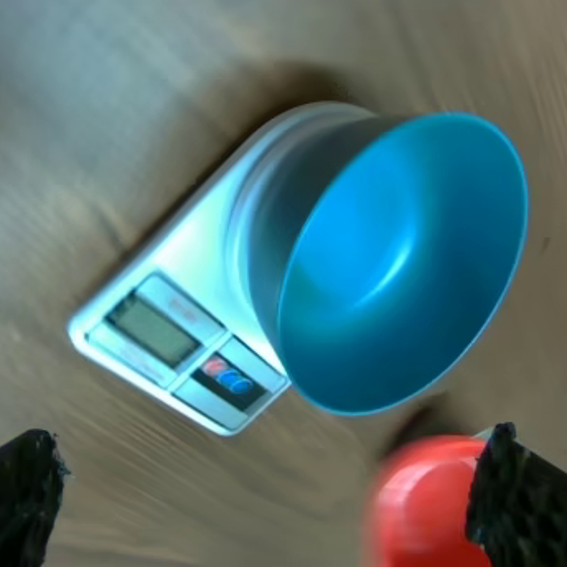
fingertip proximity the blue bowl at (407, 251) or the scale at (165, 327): scale
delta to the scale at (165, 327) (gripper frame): left: 63 mm; down: 91 mm; forward: 190 mm
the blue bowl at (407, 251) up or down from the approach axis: down
